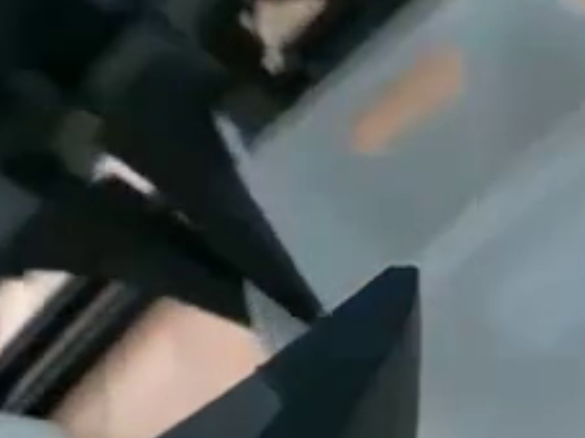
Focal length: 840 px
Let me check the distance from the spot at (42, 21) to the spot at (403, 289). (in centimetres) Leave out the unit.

12.9

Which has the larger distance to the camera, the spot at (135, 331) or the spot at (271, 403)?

spot at (135, 331)

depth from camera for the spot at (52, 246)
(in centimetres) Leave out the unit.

20.5

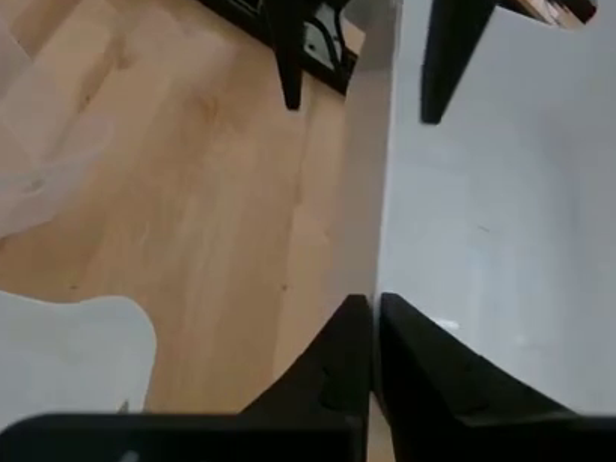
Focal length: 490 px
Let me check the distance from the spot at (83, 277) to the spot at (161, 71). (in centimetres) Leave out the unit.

21.7

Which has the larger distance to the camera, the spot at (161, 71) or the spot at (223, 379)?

spot at (161, 71)

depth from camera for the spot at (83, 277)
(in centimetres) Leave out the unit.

30.3

